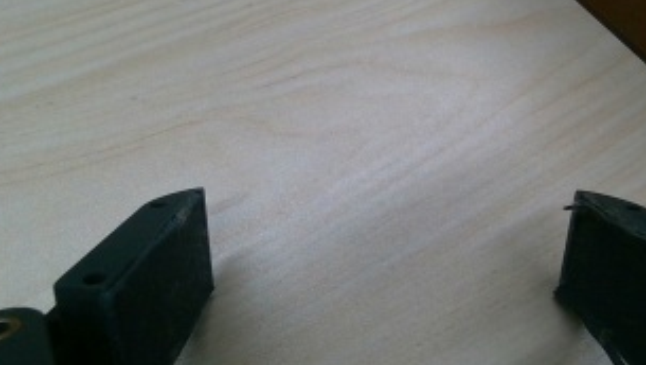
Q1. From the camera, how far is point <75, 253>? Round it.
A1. Approx. 11 cm

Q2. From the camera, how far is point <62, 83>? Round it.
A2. Approx. 14 cm

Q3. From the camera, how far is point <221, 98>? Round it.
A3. Approx. 13 cm

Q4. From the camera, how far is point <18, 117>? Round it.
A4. Approx. 13 cm

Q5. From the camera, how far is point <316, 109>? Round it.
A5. Approx. 13 cm

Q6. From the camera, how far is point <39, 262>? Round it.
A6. Approx. 11 cm

